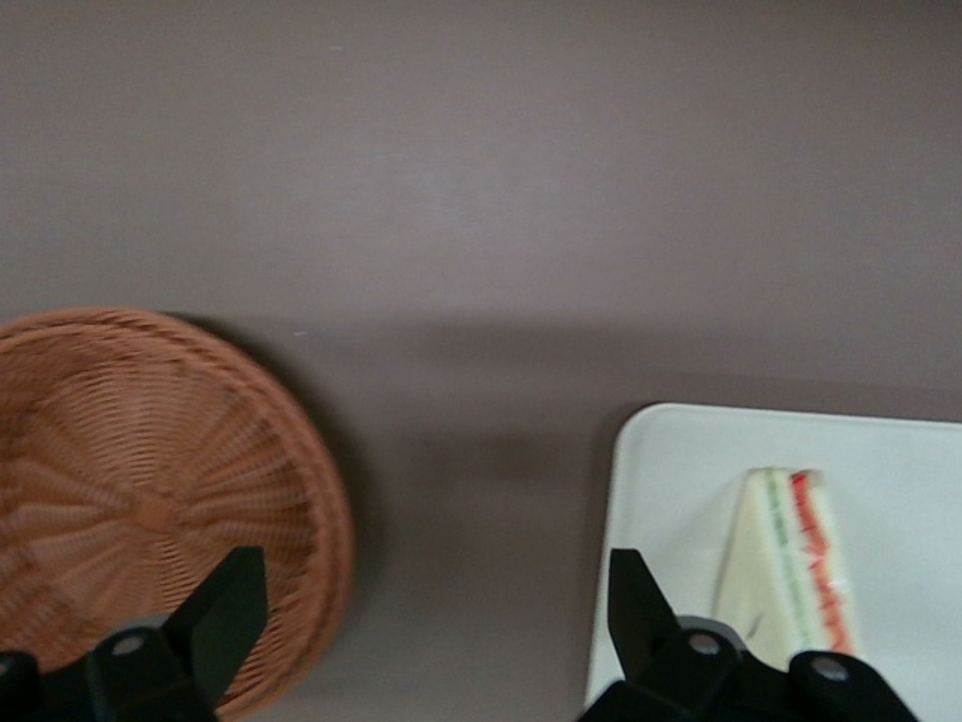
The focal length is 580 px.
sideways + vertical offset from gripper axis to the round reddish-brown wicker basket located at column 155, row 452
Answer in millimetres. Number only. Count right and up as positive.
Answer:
-215, -45
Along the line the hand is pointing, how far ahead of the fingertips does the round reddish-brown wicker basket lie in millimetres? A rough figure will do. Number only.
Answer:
236
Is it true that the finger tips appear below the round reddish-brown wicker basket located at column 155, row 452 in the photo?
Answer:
yes
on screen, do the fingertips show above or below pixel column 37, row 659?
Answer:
above
